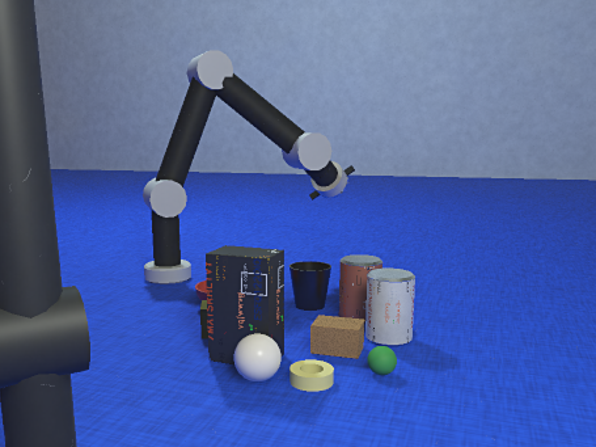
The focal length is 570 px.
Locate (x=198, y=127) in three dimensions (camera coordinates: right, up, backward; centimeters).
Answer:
(-21.6, 20.7, -124.5)

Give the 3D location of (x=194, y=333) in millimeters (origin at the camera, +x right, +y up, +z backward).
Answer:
(-173, -184, -942)

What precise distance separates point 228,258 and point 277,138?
519mm

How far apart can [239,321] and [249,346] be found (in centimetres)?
6.9

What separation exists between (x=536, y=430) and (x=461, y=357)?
21.3 cm

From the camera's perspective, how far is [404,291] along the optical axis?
0.879 metres

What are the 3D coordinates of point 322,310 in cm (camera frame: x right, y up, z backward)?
(4.7, -16.3, -107.4)

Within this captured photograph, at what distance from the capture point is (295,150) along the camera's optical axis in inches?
48.65

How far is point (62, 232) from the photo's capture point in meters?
1.874

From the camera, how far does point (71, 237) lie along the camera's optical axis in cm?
178.2

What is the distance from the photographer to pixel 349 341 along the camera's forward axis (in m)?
0.842

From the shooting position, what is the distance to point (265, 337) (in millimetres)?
756

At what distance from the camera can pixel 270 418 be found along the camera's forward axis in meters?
0.663

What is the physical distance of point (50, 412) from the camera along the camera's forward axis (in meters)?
0.381

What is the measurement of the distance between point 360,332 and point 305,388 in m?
0.153

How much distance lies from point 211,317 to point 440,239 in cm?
111.4

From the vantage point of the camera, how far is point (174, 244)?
4.137 feet
